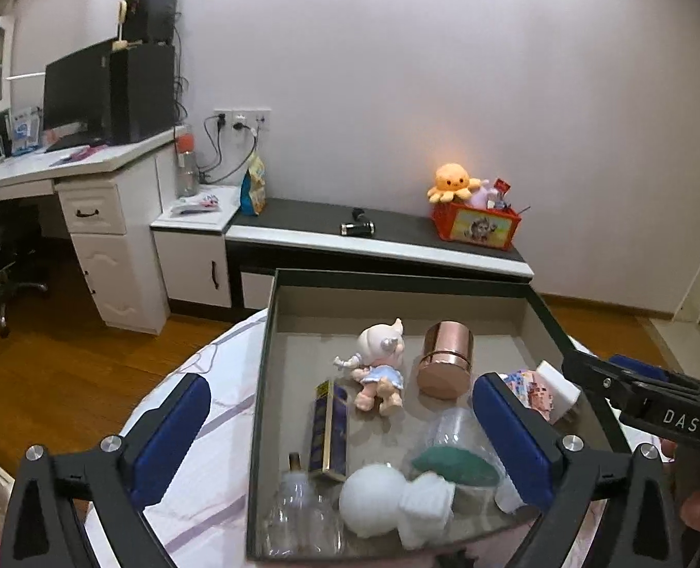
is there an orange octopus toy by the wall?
yes, there's an orange octopus toy sitting in the red box by the wall.
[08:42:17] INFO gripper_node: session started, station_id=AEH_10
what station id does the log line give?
the station id in the log is AEH_10.
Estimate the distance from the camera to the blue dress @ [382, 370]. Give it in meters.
0.239 m.
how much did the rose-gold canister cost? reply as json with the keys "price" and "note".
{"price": null, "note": "can't tell the price from the photo"}
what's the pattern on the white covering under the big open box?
it has greyish-purple lines running across it, a bit like marble veins.
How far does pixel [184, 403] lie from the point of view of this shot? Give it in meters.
0.084 m.
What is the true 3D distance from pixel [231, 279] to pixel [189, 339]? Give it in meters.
0.316 m.
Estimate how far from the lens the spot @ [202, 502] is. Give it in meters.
0.157 m.
